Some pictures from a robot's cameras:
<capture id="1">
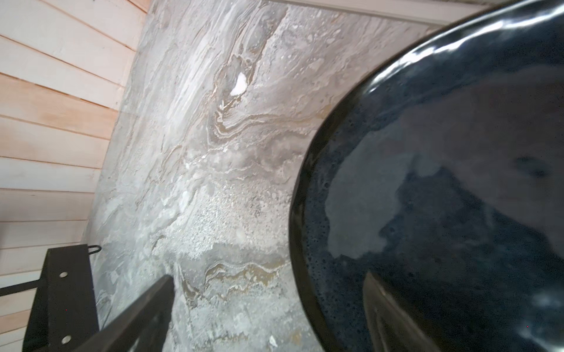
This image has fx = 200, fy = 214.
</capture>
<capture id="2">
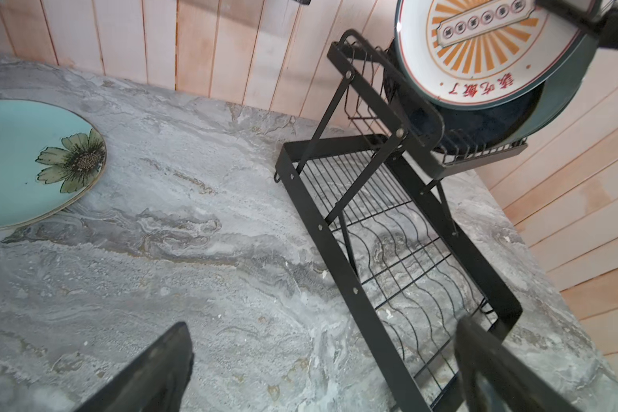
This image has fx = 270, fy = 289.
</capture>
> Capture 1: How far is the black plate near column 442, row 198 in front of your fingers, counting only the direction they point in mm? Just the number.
10
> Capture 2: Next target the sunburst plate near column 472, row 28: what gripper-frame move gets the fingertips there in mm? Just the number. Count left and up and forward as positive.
-163, 98, 257
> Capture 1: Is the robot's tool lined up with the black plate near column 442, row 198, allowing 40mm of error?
nope
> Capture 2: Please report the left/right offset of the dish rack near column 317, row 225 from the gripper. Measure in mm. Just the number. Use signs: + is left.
3
